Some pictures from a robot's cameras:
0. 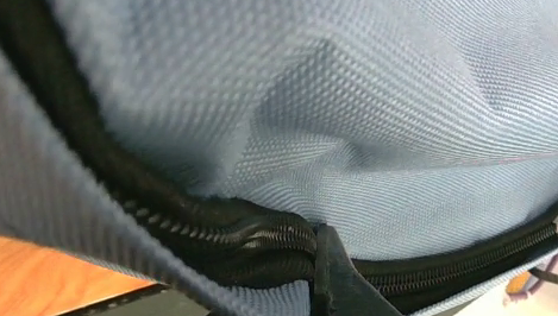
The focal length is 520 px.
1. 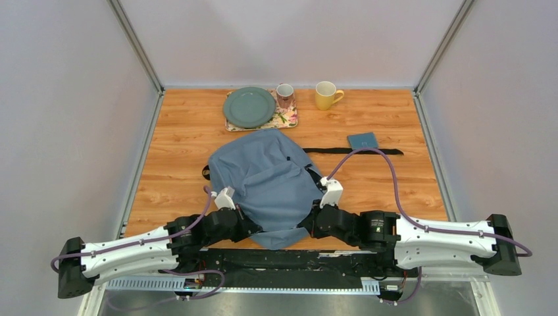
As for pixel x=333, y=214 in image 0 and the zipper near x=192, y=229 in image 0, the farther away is pixel x=333, y=214 in image 0.
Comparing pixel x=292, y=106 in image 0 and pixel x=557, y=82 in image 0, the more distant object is pixel x=557, y=82 in image 0.
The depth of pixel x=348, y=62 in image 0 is 9 centimeters.
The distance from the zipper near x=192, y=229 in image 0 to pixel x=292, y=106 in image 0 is 3 centimeters.
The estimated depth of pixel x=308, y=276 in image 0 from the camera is 10 centimeters.
